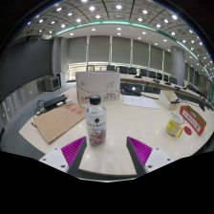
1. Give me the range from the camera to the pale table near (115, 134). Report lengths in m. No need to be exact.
0.35 m
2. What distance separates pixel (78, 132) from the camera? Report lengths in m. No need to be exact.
0.35 m
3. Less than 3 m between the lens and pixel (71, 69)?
no
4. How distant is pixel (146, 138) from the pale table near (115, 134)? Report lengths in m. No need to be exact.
0.15 m
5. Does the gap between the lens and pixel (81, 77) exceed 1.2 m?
no
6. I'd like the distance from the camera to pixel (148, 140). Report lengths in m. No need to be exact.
0.31 m
